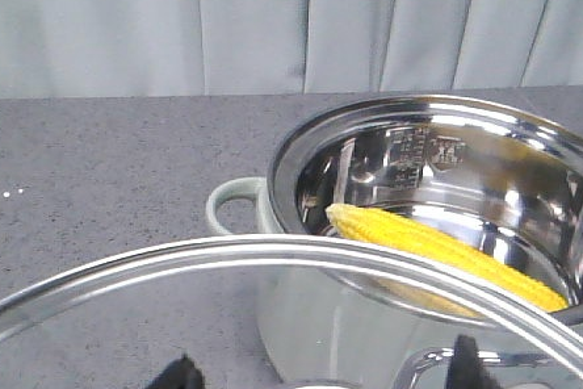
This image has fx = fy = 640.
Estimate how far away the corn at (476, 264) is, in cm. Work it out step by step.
Actual size ≈ 16.4 cm
Edge pixels: (327, 210), (559, 294)
Apparent size = √((559 − 327)² + (294 − 210)²) = 247 px
Depth = focal length × actual size / apparent size = 640 × 16.4 / 247 = 42.5 cm
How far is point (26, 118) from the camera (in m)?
0.67
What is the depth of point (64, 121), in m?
0.67
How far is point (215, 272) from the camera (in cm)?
51.3
